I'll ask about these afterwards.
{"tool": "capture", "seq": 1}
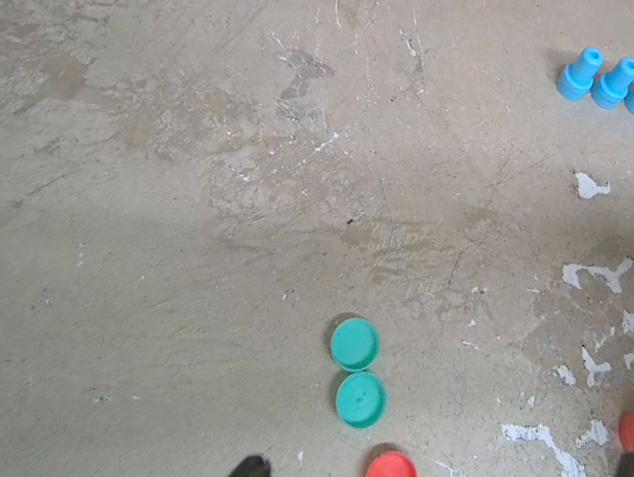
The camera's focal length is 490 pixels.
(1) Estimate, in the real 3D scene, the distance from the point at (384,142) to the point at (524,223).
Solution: Roughly 11.0 centimeters.
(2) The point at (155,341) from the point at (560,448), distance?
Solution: Roughly 22.4 centimeters.
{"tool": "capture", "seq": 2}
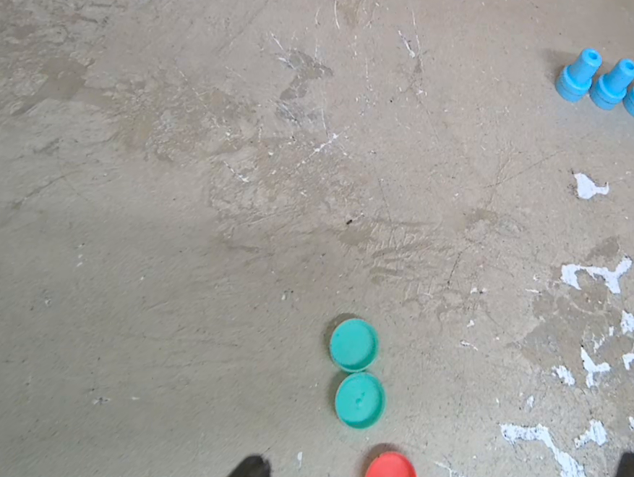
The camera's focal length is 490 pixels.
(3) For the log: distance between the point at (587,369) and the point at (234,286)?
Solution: Roughly 21.6 centimeters.
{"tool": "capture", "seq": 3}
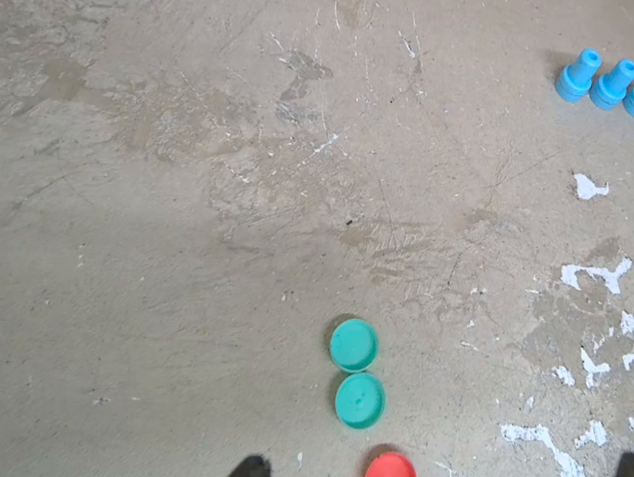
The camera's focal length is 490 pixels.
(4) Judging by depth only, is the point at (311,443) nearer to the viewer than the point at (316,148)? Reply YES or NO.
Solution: YES.
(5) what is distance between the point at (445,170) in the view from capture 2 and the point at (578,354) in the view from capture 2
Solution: Roughly 14.3 centimeters.
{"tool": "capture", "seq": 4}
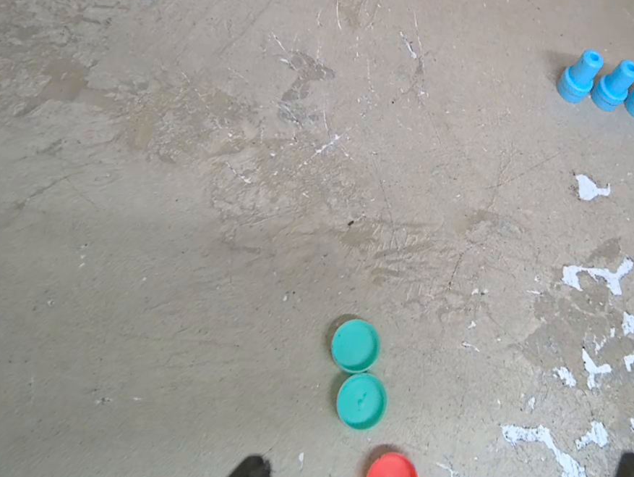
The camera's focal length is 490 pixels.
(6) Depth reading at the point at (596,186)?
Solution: Roughly 32.9 centimeters.
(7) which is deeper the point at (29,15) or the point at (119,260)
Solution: The point at (29,15).
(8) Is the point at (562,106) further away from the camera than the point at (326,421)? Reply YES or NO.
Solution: YES.
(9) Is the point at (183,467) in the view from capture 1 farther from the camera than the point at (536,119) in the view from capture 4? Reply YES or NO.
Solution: NO.
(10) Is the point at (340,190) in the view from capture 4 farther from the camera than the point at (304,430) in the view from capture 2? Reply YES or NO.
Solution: YES.
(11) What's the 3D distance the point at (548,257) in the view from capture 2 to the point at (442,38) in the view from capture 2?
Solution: Roughly 18.5 centimeters.
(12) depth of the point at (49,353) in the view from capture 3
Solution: Roughly 27.2 centimeters.
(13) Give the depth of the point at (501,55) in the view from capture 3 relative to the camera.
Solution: Roughly 37.1 centimeters.
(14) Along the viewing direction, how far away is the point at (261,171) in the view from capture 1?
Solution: Roughly 31.4 centimeters.
